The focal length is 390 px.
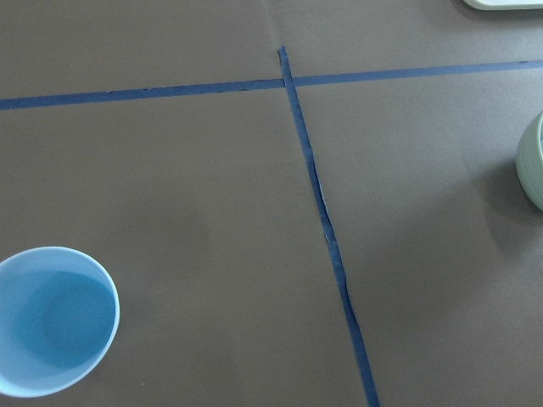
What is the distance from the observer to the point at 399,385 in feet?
1.07

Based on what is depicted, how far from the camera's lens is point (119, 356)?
0.29m

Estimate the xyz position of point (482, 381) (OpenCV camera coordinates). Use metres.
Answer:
(0.184, 0.154, 0.344)

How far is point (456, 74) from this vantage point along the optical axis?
1.437 ft

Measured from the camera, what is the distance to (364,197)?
36.8cm

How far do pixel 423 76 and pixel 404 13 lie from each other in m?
0.08

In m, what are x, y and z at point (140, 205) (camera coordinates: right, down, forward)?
(-0.107, 0.000, 0.320)

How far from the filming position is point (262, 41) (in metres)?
0.39

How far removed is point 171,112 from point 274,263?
160 mm

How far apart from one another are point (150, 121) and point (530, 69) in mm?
441

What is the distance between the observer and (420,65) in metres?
0.43

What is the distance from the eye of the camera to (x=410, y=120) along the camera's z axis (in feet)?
1.33

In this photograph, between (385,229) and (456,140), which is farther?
(456,140)

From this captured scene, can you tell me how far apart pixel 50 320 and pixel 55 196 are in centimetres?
9.5

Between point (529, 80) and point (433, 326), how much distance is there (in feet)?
1.06

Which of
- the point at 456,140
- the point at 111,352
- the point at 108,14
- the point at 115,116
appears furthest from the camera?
the point at 456,140

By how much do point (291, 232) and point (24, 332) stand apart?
206 mm

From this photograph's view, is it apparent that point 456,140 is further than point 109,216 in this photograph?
Yes

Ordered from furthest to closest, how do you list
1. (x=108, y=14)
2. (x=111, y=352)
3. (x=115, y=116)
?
1. (x=108, y=14)
2. (x=115, y=116)
3. (x=111, y=352)

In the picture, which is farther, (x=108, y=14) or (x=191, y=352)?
(x=108, y=14)

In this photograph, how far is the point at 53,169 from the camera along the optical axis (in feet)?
1.03

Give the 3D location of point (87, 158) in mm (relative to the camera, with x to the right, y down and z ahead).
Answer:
(-150, -39, 321)

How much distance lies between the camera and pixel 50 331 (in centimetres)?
27.3
